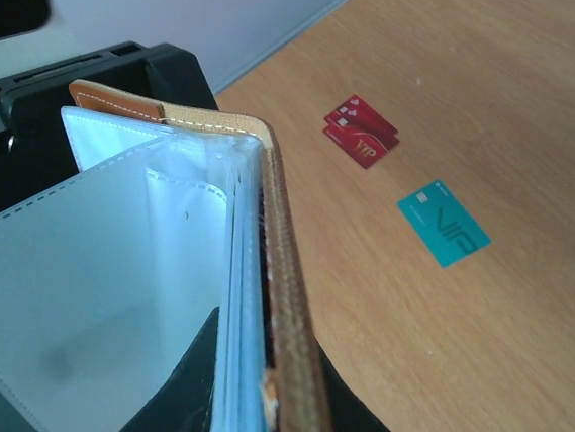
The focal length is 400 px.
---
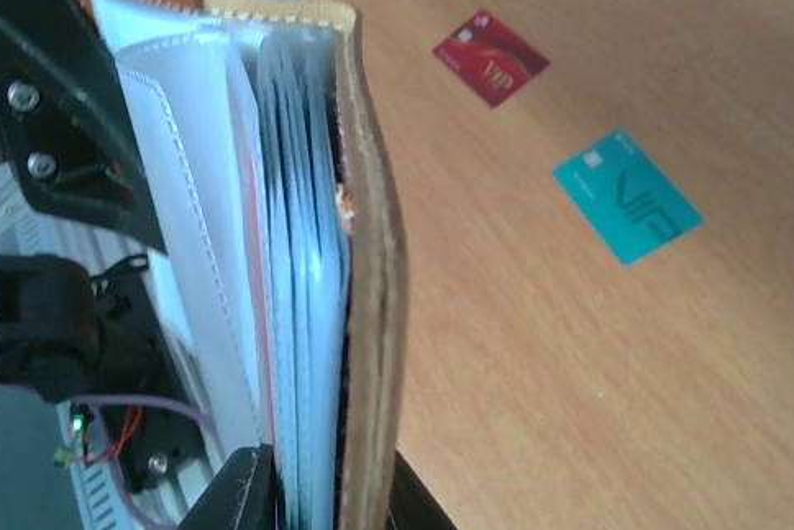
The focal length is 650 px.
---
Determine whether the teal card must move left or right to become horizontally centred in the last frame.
Left

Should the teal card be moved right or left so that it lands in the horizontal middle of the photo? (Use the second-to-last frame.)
Left

